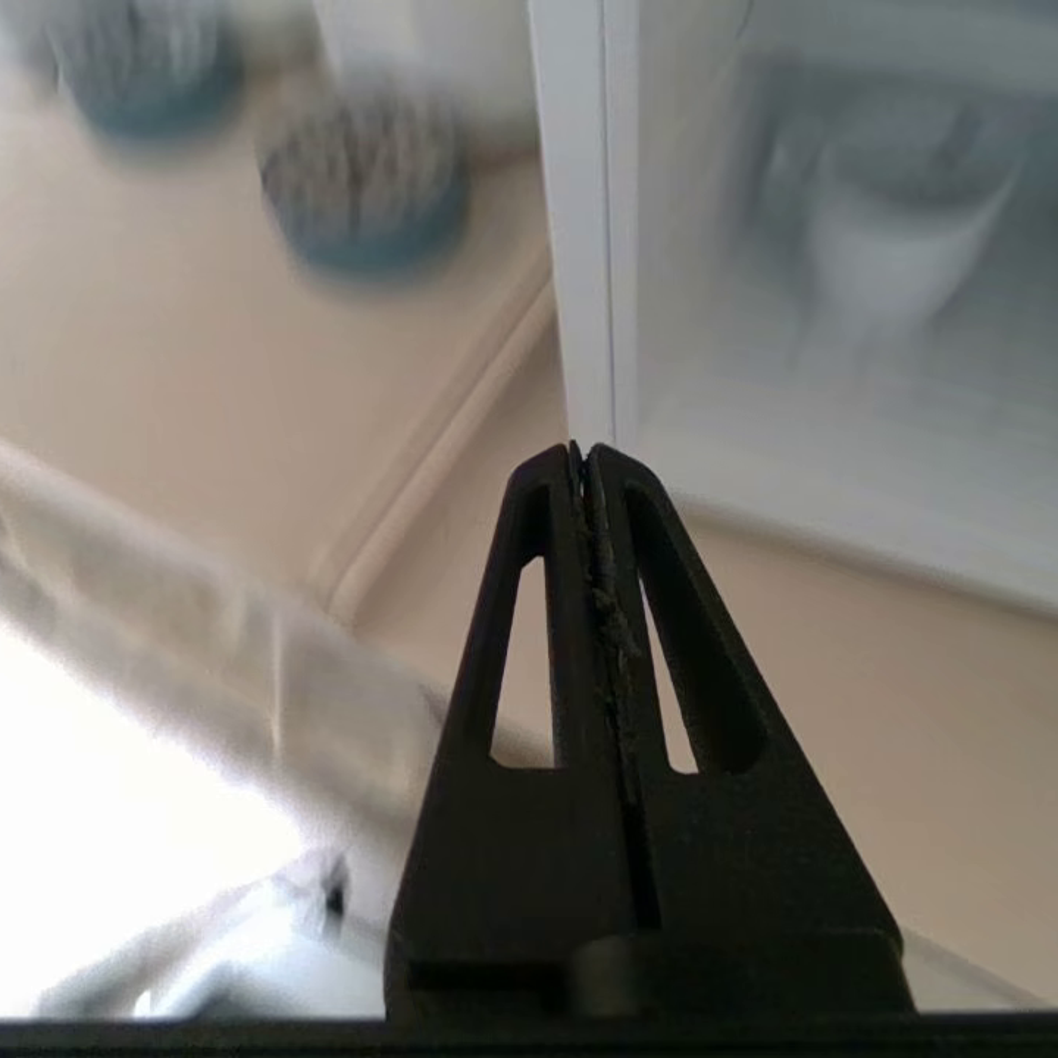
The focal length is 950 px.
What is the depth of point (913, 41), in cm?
42.3
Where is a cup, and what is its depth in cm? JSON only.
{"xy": [919, 163], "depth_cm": 42.1}
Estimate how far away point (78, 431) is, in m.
0.573
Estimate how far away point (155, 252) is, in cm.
65.3
